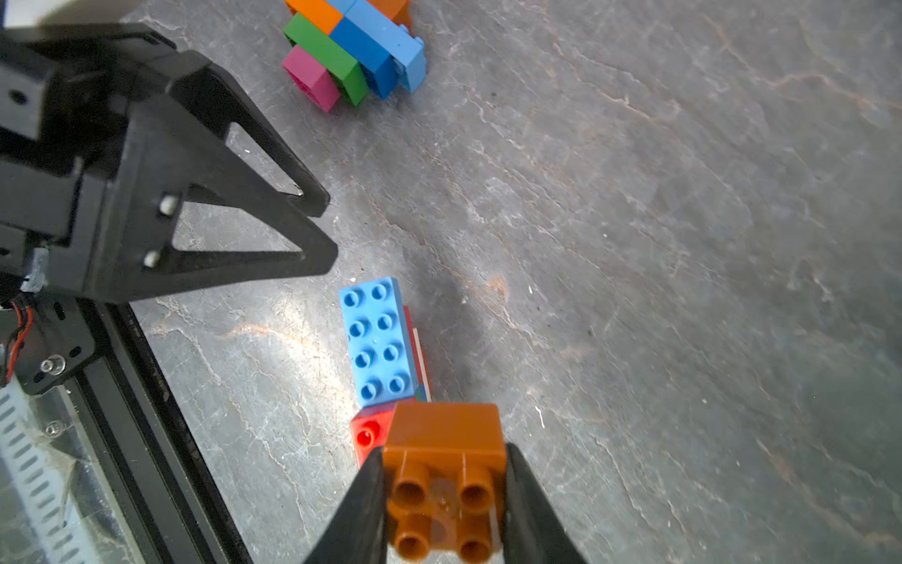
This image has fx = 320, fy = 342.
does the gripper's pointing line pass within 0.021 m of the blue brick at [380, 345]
no

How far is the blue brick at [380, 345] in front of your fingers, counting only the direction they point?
8.1 cm from the fingertips.

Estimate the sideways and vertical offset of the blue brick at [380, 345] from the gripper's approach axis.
Move 3.6 cm left and 2.2 cm down.

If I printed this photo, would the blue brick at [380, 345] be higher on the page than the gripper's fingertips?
Yes.

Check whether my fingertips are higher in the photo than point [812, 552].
Yes.

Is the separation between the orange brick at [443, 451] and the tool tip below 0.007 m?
no

